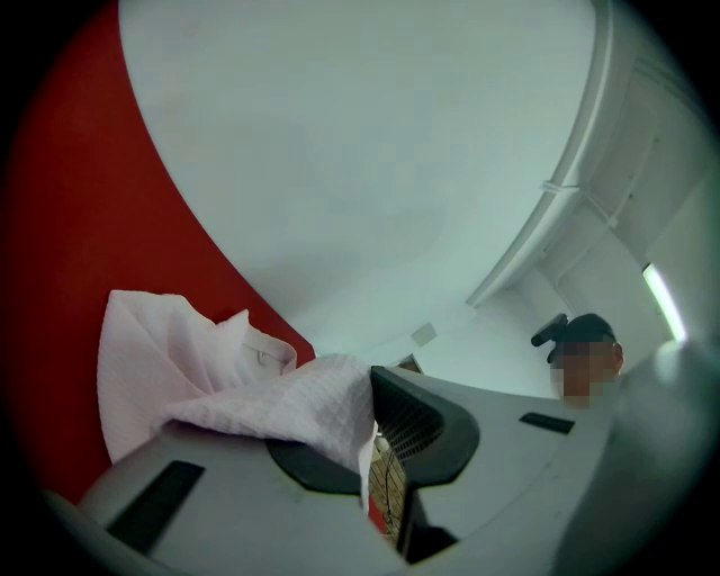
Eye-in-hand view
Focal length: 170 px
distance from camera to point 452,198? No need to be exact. About 40 cm
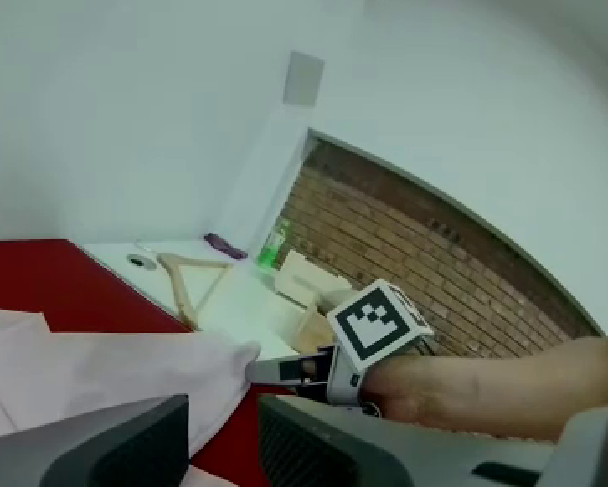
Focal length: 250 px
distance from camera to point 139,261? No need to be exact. About 43 cm
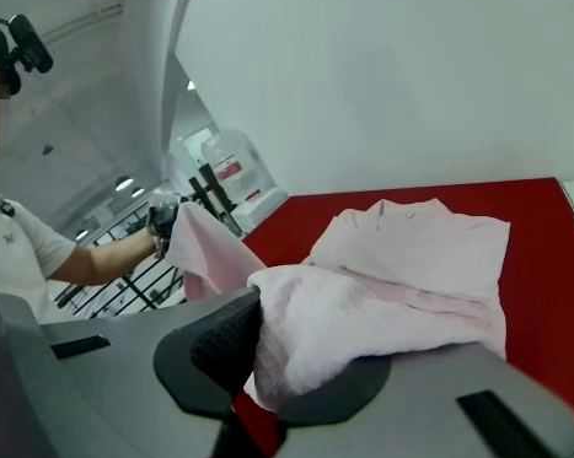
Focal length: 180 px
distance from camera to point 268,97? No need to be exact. About 71 cm
